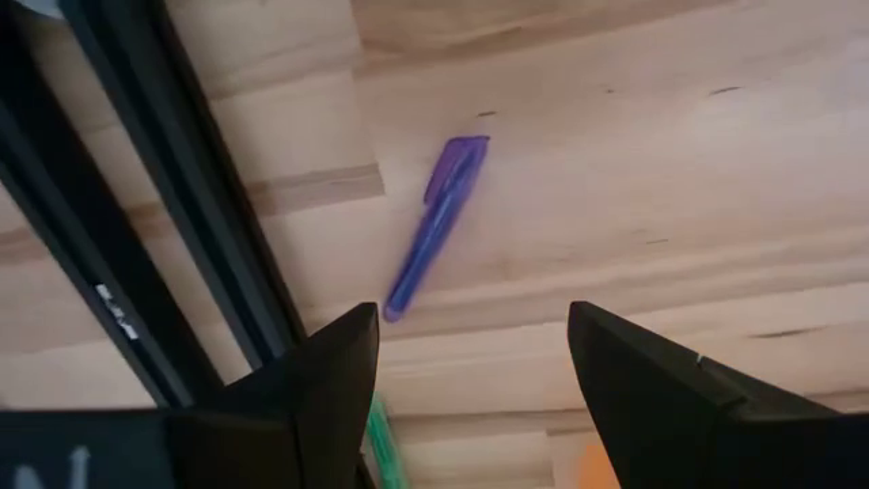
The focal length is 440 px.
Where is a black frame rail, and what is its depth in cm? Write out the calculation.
Pixel: (177, 204)
Endpoints: (155, 186), (226, 148)
Size in the image = sqrt((226 - 155)^2 + (186 - 148)^2) = 81 px
Real size ≈ 2.7 cm
Depth = focal length * real size / size in the image = 440 * 2.7 / 81 = 14.7 cm
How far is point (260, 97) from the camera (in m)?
0.153
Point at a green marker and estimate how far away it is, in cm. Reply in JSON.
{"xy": [384, 442], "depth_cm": 22.2}
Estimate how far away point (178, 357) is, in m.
0.194
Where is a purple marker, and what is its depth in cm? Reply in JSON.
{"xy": [439, 223], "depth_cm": 16.9}
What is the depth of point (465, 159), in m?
0.157
